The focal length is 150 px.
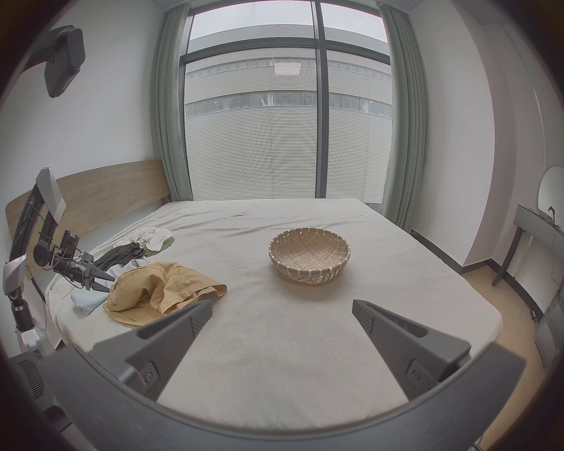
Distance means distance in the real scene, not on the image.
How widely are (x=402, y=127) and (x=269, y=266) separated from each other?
5.519 ft

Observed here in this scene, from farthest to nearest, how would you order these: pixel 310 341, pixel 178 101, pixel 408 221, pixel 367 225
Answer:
pixel 408 221 > pixel 178 101 > pixel 367 225 > pixel 310 341

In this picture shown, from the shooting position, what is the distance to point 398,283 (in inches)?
15.77

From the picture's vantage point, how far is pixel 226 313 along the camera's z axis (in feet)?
1.153

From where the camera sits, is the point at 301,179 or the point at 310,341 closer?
the point at 310,341

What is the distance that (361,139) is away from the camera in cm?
123.4

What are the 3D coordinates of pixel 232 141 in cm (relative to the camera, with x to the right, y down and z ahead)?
(-48.7, -83.9, 135.4)

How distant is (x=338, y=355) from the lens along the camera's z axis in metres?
0.243

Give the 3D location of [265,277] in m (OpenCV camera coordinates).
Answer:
(-0.053, 0.163, 0.474)

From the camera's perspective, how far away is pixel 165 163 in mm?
1250

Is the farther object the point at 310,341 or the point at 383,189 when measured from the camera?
the point at 383,189

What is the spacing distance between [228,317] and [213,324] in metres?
0.043

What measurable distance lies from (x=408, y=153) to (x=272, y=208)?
1.437 m

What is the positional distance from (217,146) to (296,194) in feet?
3.155

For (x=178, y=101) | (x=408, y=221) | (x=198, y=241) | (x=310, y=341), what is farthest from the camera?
(x=408, y=221)

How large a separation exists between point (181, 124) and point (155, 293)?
5.405 ft

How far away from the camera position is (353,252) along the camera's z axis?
57.6 centimetres

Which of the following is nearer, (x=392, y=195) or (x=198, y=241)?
(x=198, y=241)

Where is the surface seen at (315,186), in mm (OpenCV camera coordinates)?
(349, -413, 1526)

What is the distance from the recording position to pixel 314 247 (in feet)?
2.020

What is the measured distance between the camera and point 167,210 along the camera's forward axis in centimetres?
115.5

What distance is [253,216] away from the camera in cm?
98.3

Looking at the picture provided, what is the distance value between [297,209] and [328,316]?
0.862 metres
